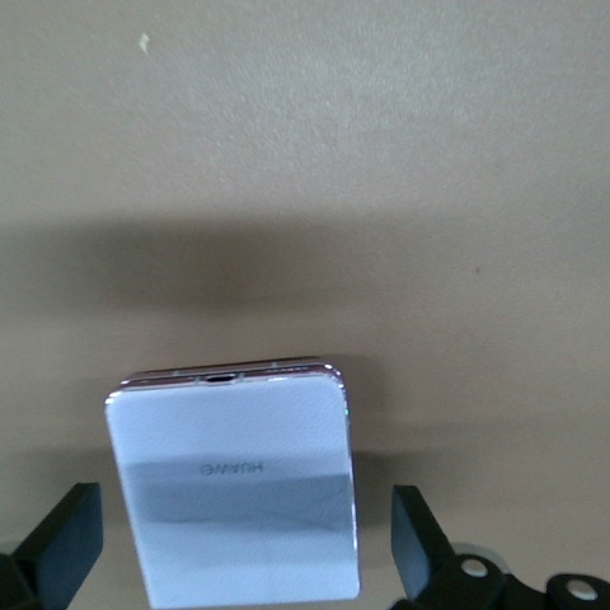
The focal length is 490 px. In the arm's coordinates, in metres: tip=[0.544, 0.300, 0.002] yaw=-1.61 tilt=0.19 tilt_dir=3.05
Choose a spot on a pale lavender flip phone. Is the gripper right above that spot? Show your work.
Pale lavender flip phone: pixel (237, 482)
Going straight down, the gripper lands at: (247, 496)
Error right in the image ≈ -0.002 m
Error up in the image ≈ 0.011 m
Image right, in the arm's axes = (cos(yaw), sin(yaw)) = (cos(-1.61), sin(-1.61)) = (-0.039, -0.999)
Image up, in the arm's axes = (-sin(yaw), cos(yaw)) = (0.999, -0.039)
Move = error right * image right + error up * image up = -0.002 * (-0.039, -0.999) + 0.011 * (0.999, -0.039) = (0.011, 0.002) m
Goal = tip + move = (0.544, 0.300) + (0.011, 0.002) = (0.555, 0.302) m
Length of the move = sqrt(0.011^2 + 0.002^2) = 0.011 m
Lined up (within 0.02 m)? 0.011 < 0.02, so yes
